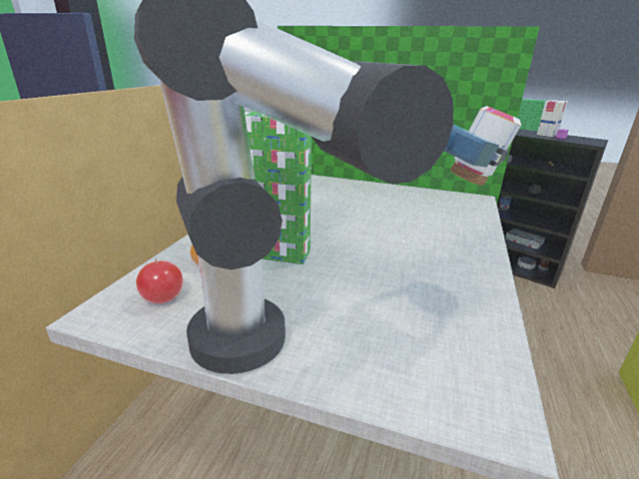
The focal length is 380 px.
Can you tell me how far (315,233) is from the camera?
34.25 inches

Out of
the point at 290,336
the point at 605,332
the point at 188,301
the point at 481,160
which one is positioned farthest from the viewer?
the point at 605,332

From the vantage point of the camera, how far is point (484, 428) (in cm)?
42.4

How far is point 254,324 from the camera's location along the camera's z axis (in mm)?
499

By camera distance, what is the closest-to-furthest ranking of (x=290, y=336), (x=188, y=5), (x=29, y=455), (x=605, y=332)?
(x=188, y=5) < (x=290, y=336) < (x=29, y=455) < (x=605, y=332)

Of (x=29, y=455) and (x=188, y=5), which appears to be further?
(x=29, y=455)

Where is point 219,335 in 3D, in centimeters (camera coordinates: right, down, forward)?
(-13.0, 12.5, 49.5)

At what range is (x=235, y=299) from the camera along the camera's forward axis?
467mm

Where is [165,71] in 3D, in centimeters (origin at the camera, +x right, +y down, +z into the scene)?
(-13.0, -14.2, 32.3)

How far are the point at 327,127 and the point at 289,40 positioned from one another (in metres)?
0.083

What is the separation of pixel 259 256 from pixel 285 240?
0.947 feet

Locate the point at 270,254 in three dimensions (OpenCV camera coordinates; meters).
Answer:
(-0.096, 0.030, 0.746)

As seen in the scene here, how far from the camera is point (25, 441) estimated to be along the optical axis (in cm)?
91.9

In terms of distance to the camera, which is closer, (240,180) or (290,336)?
(240,180)

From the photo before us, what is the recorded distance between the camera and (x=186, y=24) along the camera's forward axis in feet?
1.037

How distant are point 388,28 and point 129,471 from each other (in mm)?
1400

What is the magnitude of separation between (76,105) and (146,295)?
0.600 meters

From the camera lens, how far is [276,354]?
510 mm

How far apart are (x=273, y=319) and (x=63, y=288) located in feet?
2.324

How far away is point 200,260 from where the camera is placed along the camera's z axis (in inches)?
18.17

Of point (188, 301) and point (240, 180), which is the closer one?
point (240, 180)

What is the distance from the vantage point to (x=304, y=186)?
2.200 ft

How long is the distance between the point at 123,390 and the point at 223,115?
1.154m
